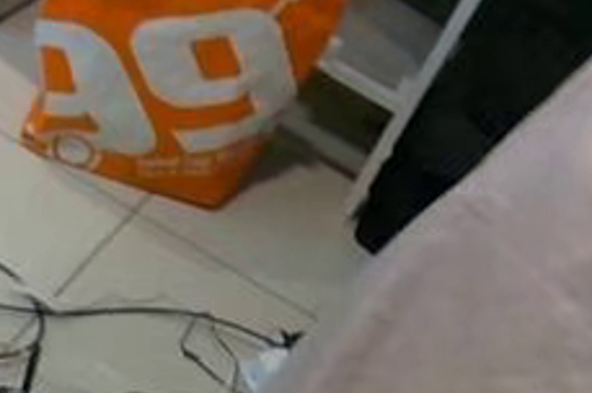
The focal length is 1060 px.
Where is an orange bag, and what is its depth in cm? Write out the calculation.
Location: (179, 34)
Edge pixels: (43, 4), (288, 102)
Size in pixels = √((288 - 43)² + (102 - 4)²) = 264 px
Physical size ≈ 33.3 cm
Depth = focal length · physical size / size in pixels = 1060 · 33.3 / 264 = 133.7 cm
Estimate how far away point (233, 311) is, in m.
1.34
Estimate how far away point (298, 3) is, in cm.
132.4
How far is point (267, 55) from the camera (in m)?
1.34
